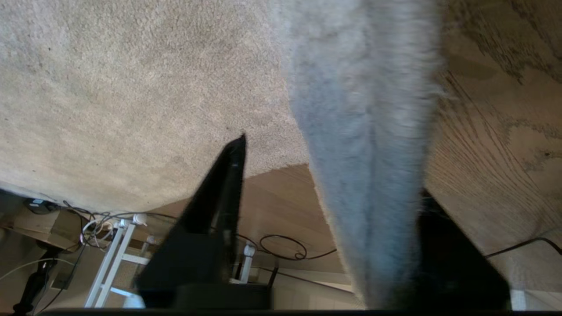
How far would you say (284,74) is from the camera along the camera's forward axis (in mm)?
254

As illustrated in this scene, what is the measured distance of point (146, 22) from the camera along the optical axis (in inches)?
9.03

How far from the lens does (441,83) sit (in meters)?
0.238

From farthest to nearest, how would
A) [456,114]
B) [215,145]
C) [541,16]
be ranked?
[215,145] → [456,114] → [541,16]

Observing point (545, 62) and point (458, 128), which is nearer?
point (545, 62)

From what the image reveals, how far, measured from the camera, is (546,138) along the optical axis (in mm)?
273

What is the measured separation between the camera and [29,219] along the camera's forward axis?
119.7 cm

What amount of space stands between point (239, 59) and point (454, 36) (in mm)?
163

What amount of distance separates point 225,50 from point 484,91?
0.713 feet

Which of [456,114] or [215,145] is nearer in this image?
[456,114]

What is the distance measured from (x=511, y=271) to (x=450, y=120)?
27.28 inches

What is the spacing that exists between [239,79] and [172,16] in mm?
76

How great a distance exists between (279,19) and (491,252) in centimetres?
69.6

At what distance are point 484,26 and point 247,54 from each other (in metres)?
0.169

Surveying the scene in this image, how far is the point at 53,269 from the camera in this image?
1599 millimetres

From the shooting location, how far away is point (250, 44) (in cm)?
23.0

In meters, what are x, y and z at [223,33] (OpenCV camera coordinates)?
(-0.045, -0.101, 0.226)

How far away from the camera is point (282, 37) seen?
213 millimetres

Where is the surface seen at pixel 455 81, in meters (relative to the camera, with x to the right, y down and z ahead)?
(0.141, -0.065, 0.233)

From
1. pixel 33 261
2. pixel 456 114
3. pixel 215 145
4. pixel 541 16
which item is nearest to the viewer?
pixel 541 16

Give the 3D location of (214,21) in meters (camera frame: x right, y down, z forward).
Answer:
(-0.050, -0.106, 0.217)

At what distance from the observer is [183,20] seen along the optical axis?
0.726ft

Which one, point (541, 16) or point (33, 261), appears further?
point (33, 261)
